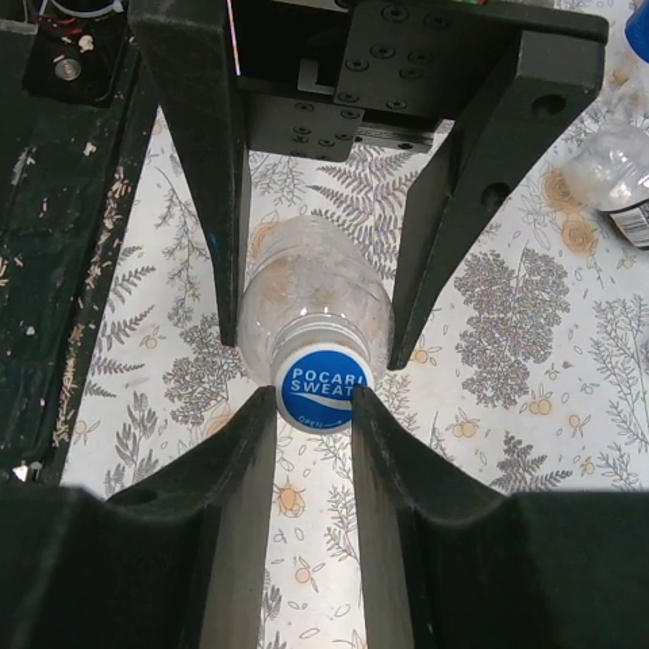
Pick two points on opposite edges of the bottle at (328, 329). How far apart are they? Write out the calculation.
Actual span: about 5.4 cm
Edges: (244, 300), (387, 350)
Apparent span = sqrt((387 - 244)^2 + (350 - 300)^2) = 151 px
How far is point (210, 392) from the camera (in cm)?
37.0
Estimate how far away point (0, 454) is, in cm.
35.3
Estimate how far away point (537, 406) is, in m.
0.383
